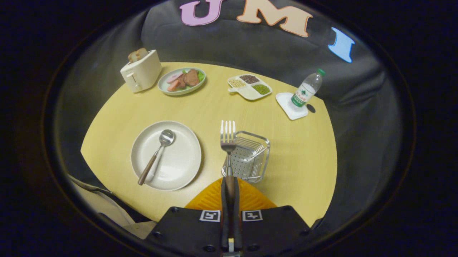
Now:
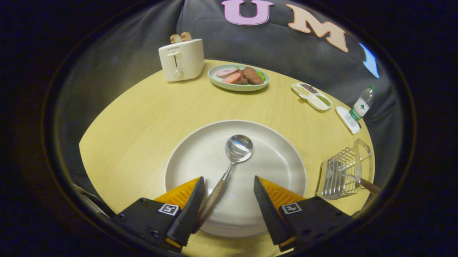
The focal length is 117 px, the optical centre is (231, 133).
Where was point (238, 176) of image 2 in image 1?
[166, 153]
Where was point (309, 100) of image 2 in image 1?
[239, 92]
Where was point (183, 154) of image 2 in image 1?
[139, 144]
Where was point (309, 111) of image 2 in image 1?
[237, 103]
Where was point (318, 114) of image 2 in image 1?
[248, 104]
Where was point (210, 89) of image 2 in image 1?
[160, 95]
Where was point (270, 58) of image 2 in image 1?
[220, 53]
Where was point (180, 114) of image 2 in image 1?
[140, 119]
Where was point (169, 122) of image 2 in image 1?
[134, 125]
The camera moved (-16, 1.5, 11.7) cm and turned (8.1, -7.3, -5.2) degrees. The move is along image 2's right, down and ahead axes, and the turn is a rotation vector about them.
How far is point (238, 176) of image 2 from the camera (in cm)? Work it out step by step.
Match in image 1: (166, 153)
Lens distortion: too large to triangulate
Depth: about 17.2 cm
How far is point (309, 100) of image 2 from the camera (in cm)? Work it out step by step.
Match in image 1: (239, 92)
Lens distortion: too large to triangulate
Depth: about 31.6 cm
